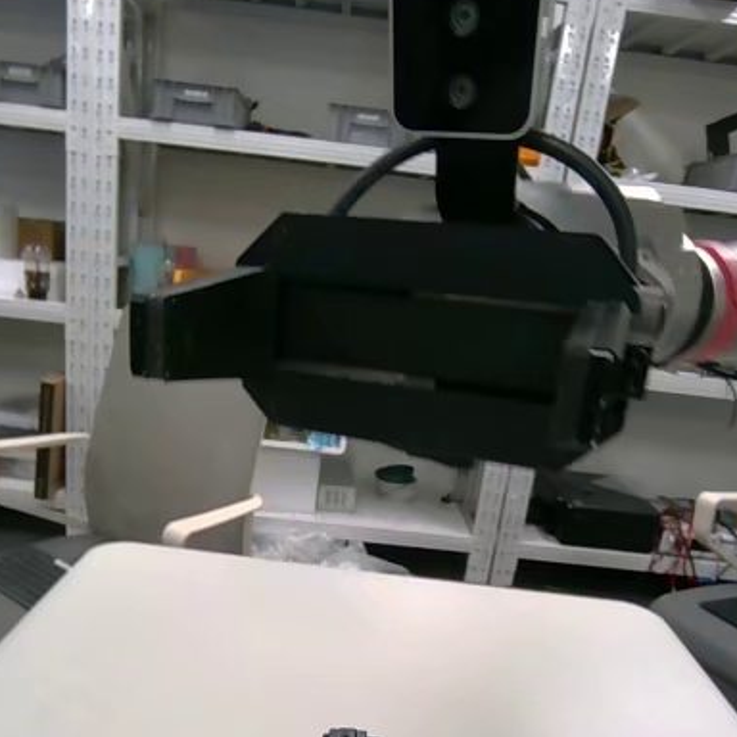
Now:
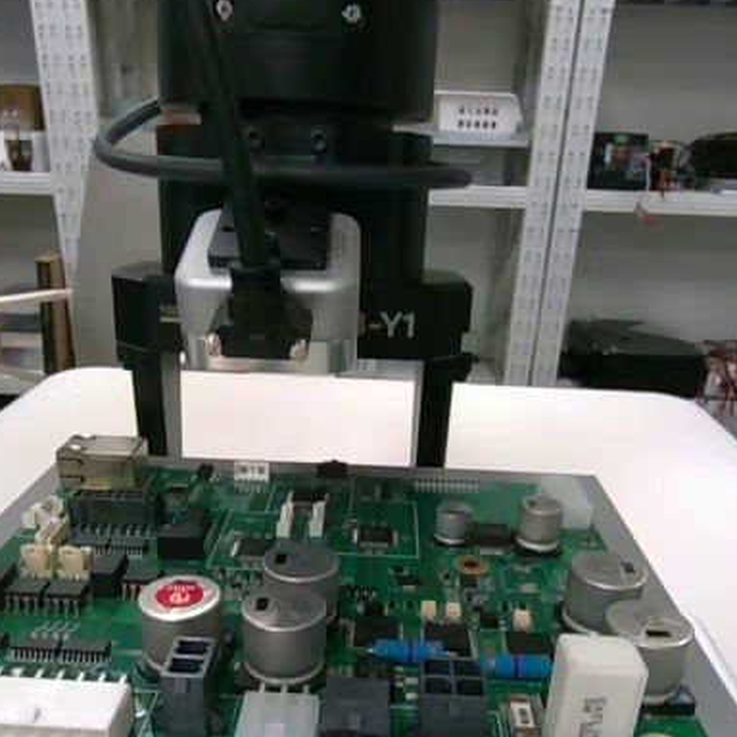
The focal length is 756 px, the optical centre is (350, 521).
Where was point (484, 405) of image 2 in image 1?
[479, 610]
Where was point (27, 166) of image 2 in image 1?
[43, 295]
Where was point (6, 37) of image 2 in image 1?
[36, 178]
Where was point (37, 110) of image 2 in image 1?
[57, 245]
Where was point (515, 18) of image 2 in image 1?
hidden
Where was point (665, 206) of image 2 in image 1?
hidden
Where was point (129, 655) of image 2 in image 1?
out of view
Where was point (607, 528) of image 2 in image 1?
out of view
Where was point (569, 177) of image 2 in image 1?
hidden
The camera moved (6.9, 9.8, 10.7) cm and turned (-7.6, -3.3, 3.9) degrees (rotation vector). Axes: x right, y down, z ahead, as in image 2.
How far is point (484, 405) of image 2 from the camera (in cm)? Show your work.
In image 1: (479, 610)
Lens distortion: small
With the camera's turn undone = (479, 610) rotated by (7.6, 3.3, -3.9) degrees = (526, 499)
Parallax in y = 499 − 405 = 94 px
Pixels from centre = 499 − 521 = -22 px
Depth = (focal length × move down − pixels from centre × move ahead) / parallax = (756 × 9.8 − (-22) × 10.7) / 94 = (7408.8 − (-235.4)) / 94 = 7644.2 / 94 = 81.3 cm
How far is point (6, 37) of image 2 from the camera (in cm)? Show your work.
In image 1: (36, 178)
Lens distortion: too large to triangulate
Estimated depth ≈ 251.5 cm
